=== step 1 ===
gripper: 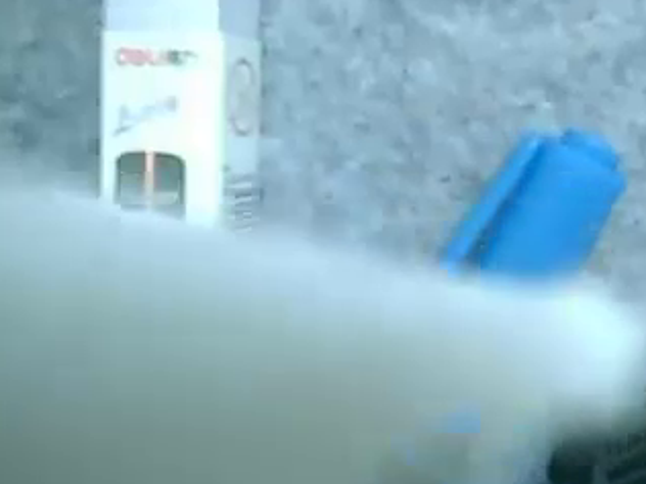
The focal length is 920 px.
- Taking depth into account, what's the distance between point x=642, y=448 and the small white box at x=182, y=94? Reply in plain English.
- approx 0.07 meters
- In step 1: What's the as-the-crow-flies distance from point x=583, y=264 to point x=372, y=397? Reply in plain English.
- roughly 0.03 meters
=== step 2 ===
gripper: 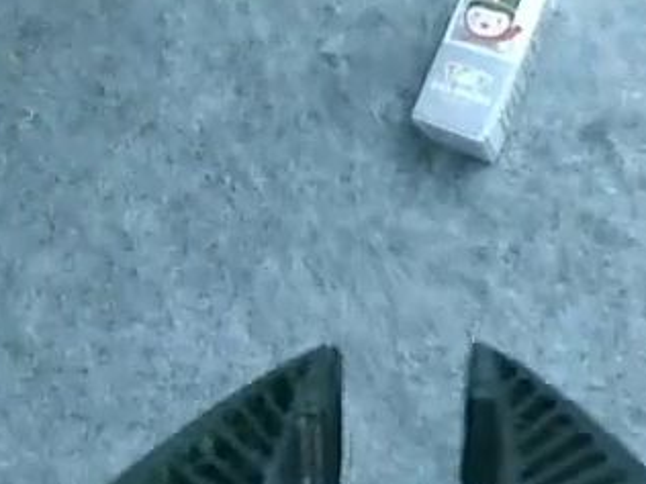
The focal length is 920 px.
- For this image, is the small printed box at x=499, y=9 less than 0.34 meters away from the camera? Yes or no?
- yes
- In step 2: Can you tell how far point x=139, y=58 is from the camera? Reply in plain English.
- 0.22 meters, roughly.
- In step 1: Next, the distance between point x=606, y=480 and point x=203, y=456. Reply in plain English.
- About 0.05 meters apart.
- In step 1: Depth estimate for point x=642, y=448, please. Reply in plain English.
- Maybe 0.12 meters.
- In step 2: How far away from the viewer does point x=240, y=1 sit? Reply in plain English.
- Looks like 0.21 meters.
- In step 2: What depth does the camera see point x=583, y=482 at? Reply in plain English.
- Depth: 0.10 meters.
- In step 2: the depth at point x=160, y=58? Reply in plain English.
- The camera is 0.22 meters from point x=160, y=58.
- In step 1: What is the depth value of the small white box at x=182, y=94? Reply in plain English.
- Roughly 0.11 meters.
